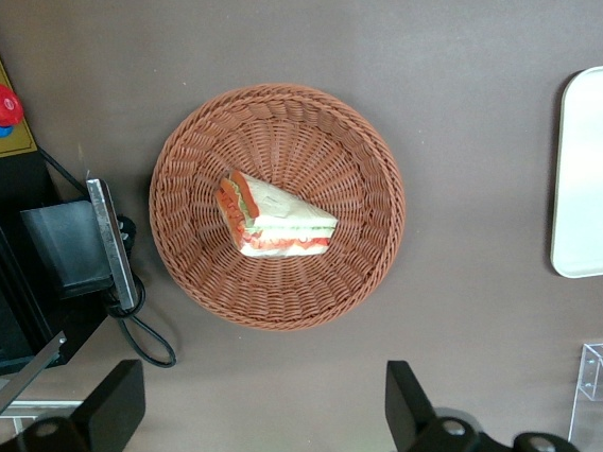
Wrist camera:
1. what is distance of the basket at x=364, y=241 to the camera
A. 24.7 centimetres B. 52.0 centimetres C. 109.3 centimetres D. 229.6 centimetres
B.
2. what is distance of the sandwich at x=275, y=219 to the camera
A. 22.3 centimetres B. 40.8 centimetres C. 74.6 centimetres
B.
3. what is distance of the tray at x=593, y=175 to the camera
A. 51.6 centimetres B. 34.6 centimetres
A.
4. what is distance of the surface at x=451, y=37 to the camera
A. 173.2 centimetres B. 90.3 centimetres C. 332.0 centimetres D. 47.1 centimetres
D.
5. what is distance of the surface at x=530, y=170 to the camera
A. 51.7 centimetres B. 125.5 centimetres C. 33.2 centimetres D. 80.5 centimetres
A.
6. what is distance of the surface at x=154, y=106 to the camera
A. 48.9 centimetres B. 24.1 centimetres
A.
